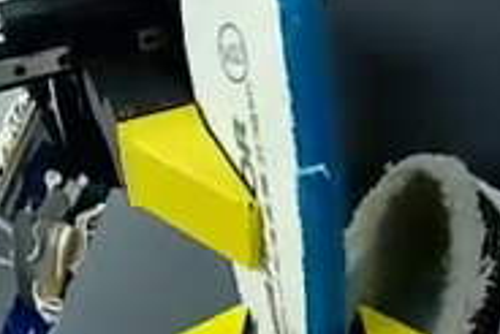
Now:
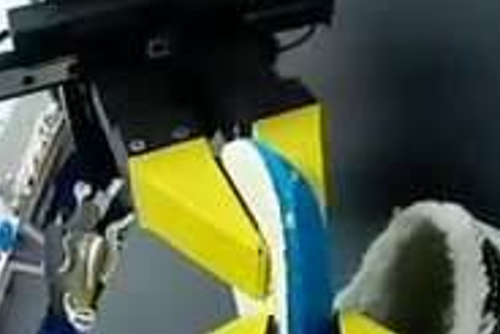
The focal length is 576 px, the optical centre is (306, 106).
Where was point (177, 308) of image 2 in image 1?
[151, 287]
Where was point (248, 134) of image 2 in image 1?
moved
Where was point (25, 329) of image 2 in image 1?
out of view
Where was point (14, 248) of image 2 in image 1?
out of view
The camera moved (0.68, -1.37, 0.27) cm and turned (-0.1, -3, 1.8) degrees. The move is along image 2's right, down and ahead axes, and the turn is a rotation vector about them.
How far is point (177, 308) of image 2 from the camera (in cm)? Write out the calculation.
Match in image 1: (151, 287)
Lens distortion: too large to triangulate
Depth ≈ 39.6 cm
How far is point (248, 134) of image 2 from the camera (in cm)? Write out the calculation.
Match in image 1: it moved, so can't triangulate
Depth ≈ 14.3 cm
